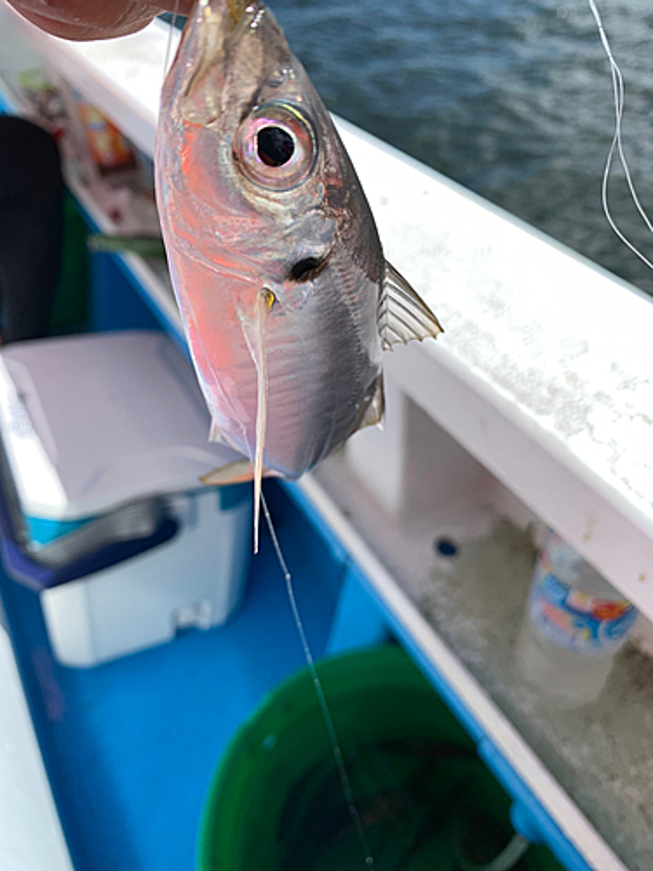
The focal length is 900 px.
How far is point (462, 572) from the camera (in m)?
0.913
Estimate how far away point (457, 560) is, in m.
0.928
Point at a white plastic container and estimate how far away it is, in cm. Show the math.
Pixel: (570, 627)
Endpoints: (570, 547), (570, 708)
Apparent size = 708 − 547 = 161 px
Actual size ≈ 13.0 cm
Distance = focal length × actual size / apparent size = 900 × 13.0 / 161 = 72.7 cm
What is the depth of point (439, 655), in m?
0.829
